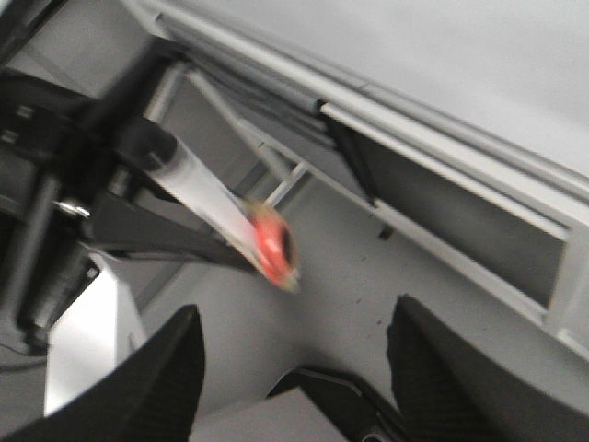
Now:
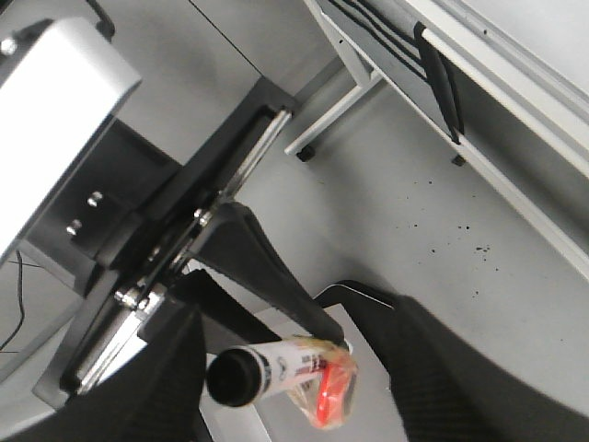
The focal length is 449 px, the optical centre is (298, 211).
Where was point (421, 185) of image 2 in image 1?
[356, 262]
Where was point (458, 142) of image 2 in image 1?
[375, 205]
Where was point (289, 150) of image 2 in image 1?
hidden
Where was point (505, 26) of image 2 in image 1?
[374, 77]
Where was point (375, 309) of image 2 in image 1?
[333, 391]
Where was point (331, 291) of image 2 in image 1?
[287, 379]
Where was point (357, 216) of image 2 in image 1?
[302, 302]
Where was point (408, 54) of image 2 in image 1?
[314, 129]
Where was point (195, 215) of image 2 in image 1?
moved
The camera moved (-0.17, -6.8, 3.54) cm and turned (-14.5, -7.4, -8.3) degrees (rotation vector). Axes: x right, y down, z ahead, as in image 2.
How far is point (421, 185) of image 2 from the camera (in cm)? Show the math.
In image 1: (356, 262)
Lens distortion: small
With the camera's turn undone = (356, 262) rotated by (14.5, 7.4, 8.3) degrees = (417, 160)
Parallax in y = 160 - 185 = -25 px
Pixels from centre = 160 - 211 = -51 px
Depth = (focal length × move down - pixels from centre × move ahead) / parallax = (449 × (-6.8) - (-51) × 3.54) / (-25) = (-3053.2 - (-180.54)) / (-25) = -2872.66 / (-25) = 114.9 cm
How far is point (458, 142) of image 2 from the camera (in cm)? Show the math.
In image 1: (375, 205)
Lens distortion: small
With the camera's turn undone = (375, 205) rotated by (14.5, 7.4, 8.3) degrees = (449, 103)
Parallax in y = 103 - 142 = -39 px
Pixels from centre = 103 - 211 = -108 px
Depth = (focal length × move down - pixels from centre × move ahead) / parallax = (449 × (-6.8) - (-108) × 3.54) / (-39) = (-3053.2 - (-382.32)) / (-39) = -2670.88 / (-39) = 68.5 cm
